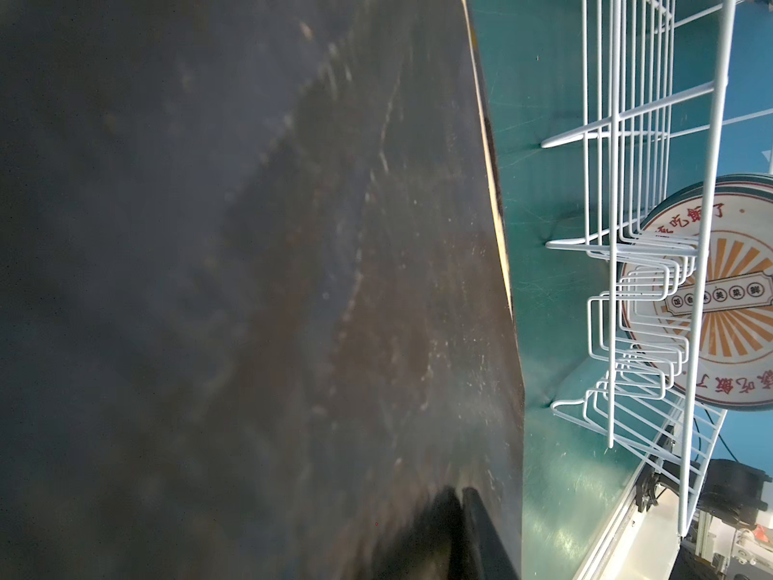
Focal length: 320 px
[request] Please report the distance between the fingertips and the round plates seen at (764, 301).
[reply] Approximately 365 millimetres
